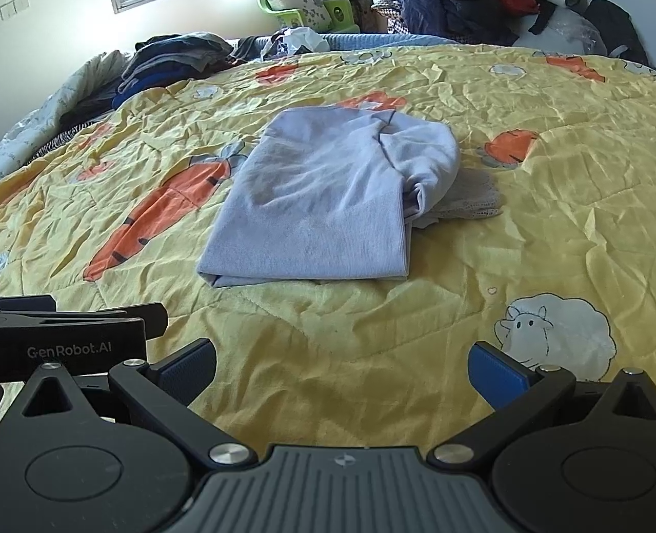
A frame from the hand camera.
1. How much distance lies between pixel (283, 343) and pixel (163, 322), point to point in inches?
3 in.
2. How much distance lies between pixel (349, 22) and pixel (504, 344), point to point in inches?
97 in.
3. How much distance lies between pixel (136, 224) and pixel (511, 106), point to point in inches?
18 in.
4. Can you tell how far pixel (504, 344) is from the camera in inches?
7 in.
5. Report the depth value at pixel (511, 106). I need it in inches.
16 in.
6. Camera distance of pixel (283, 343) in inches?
9 in.
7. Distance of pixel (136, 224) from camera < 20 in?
Yes.
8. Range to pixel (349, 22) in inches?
82 in.
